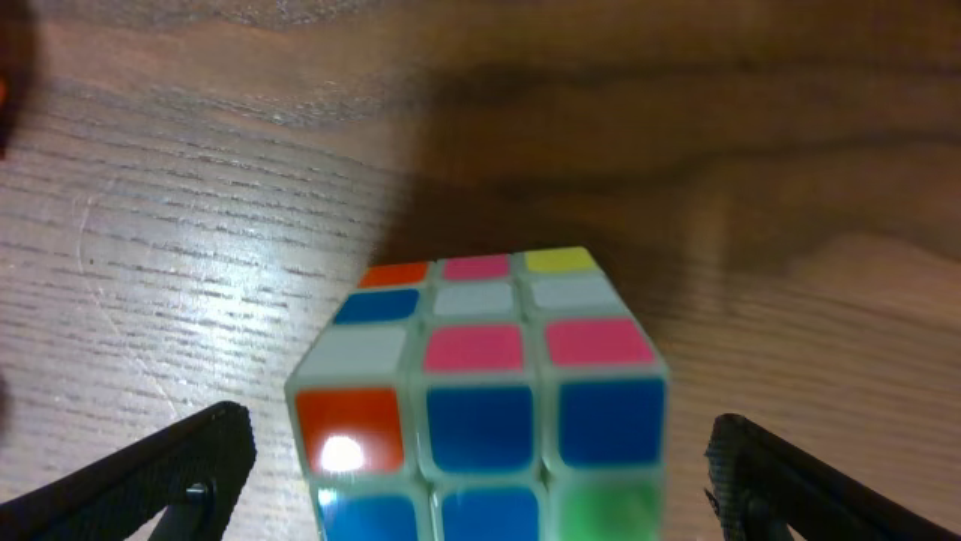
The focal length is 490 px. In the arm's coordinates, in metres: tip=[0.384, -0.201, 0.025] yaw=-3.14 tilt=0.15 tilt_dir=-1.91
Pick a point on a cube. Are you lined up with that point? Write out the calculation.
Cube: at (488, 511)
Going straight down, the gripper lands at: (475, 447)
Offset right in the image ≈ 0.002 m
Offset up in the image ≈ 0.004 m
Image right, in the arm's axes = (cos(yaw), sin(yaw)) = (cos(-3.14), sin(-3.14)) = (-1.000, -0.002)
Image up, in the arm's axes = (-sin(yaw), cos(yaw)) = (0.002, -1.000)
Move = offset right × image right + offset up × image up = 0.002 × (-1.000, -0.002) + 0.004 × (0.002, -1.000) = (-0.002, -0.004) m
Goal = tip + move = (0.384, -0.201) + (-0.002, -0.004) = (0.382, -0.205) m
Length of the move = √((-0.002)² + (-0.004)²) = 0.004 m
Lined up (within 0.02 m)? 0.004 < 0.02, so yes
